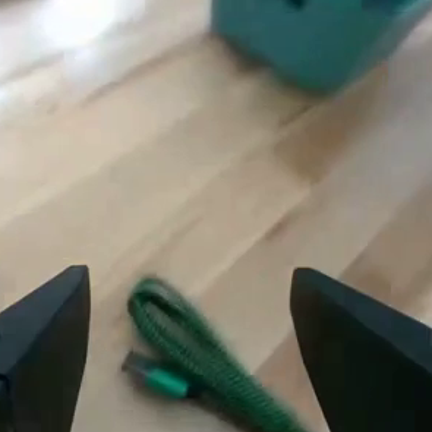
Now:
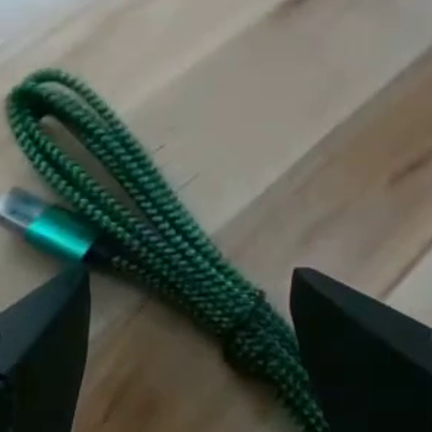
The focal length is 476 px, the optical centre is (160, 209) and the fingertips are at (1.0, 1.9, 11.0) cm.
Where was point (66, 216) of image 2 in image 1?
[170, 366]
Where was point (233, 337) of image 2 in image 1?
out of view
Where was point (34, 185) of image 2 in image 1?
[143, 346]
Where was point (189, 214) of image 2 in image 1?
[239, 360]
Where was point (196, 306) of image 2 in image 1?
[253, 420]
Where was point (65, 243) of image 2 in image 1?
[172, 386]
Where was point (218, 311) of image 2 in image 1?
[267, 422]
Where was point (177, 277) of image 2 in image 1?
[239, 403]
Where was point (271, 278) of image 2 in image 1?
[296, 400]
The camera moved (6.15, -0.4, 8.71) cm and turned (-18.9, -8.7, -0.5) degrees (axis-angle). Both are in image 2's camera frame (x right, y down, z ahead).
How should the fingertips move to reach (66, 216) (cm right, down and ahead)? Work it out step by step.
Match in image 1: (170, 366)
Lens distortion: small
Without the rotation = (170, 366) rotated by (18.9, 8.7, 0.5) degrees = (241, 205)
Disparity in x = 241 - 66 = 175 px
Pixels from centre = 241 - 160 = 81 px
Depth = (focal length * move right - pixels from centre * move ahead) / disparity = (476 * 6.15 - 81 * 8.71) / 175 = (2927.4 - 705.51) / 175 = 2221.89 / 175 = 12.7 cm
Right of the camera = (x - centre x) * depth / focal length = (66 - 160) * 12.7 / 476 = -2.5 cm
Down from the camera = (y - centre y) * depth / focal length = (216 - 209) * 12.7 / 476 = 0.2 cm
Offset = (right, down, depth) - fingertips = (-2.5, 0.2, 12.7) - (1.0, 1.9, 11.0) = (-3.5, -1.7, 1.7) cm
Between the fingers? no
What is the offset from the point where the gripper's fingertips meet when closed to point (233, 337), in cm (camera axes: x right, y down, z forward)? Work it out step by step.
Match in image 1: out of view, so can't triangulate
Depth by eye ≈ 12.1 cm
Right of the camera = (x - centre x) * depth / focal length = (233 - 160) * 12.1 / 476 = 1.9 cm
Down from the camera = (y - centre y) * depth / focal length = (337 - 209) * 12.1 / 476 = 3.3 cm
Offset = (right, down, depth) - fingertips = (1.9, 3.3, 12.1) - (1.0, 1.9, 11.0) = (0.9, 1.4, 1.1) cm
Between the fingers? maybe
